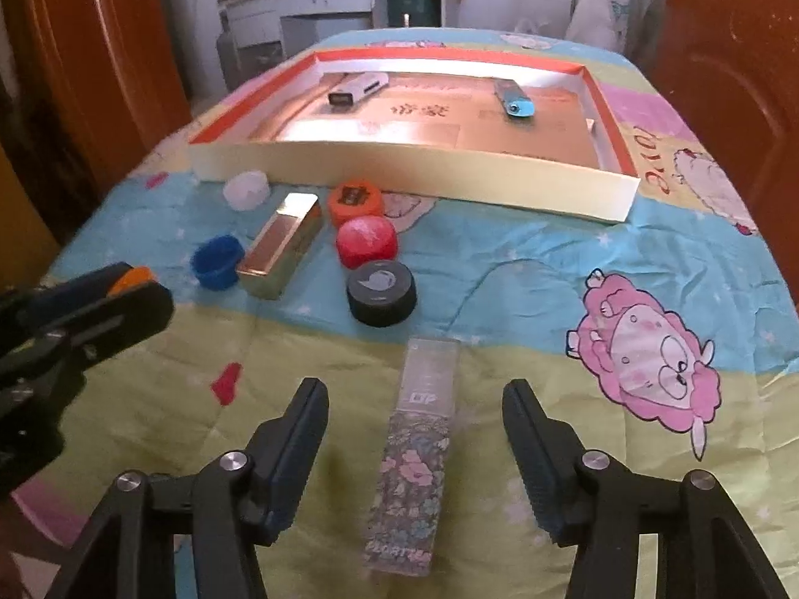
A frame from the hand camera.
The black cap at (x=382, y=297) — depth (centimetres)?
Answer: 15.3 centimetres.
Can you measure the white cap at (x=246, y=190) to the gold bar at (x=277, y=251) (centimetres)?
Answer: About 7.9 centimetres.
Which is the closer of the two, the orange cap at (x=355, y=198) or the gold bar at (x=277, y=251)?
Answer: The closer one is the gold bar.
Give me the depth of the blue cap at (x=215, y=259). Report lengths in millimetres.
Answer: The camera is 183 millimetres from the blue cap at (x=215, y=259).
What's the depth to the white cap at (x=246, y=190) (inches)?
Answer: The camera is 8.6 inches from the white cap at (x=246, y=190).
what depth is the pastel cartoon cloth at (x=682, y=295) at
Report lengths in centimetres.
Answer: Close to 16.2 centimetres.
